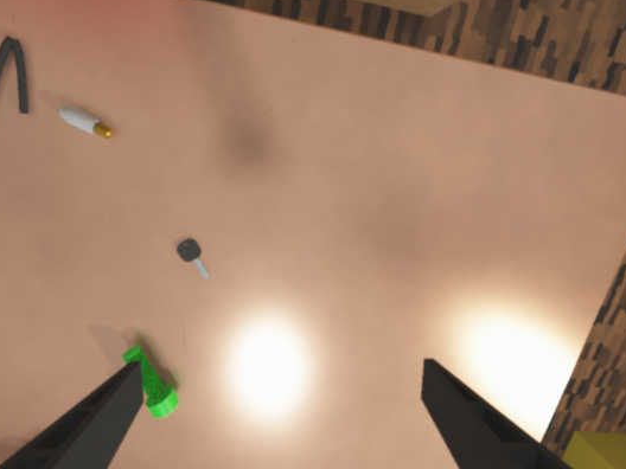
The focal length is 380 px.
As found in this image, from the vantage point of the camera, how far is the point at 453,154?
1.269ft

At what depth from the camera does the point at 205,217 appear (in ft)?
1.196

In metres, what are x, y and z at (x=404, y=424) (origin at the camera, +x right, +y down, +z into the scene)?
(0.115, 0.241, 0.478)

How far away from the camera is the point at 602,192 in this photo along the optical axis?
1.397ft

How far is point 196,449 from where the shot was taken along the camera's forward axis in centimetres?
44.1

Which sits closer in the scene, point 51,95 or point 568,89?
point 51,95

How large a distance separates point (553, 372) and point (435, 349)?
0.166 meters

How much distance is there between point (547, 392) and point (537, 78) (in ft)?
1.256

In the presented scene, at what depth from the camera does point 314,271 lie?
1.310 feet

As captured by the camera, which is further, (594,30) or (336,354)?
(594,30)

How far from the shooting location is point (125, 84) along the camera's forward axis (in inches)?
12.65

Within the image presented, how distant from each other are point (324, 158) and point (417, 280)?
17.2 centimetres

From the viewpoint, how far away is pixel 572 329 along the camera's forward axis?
47.4 cm

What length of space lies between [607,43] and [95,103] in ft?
4.776

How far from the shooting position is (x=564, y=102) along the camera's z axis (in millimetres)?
390

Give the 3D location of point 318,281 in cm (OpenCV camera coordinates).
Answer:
(0.5, 5.0, 40.3)
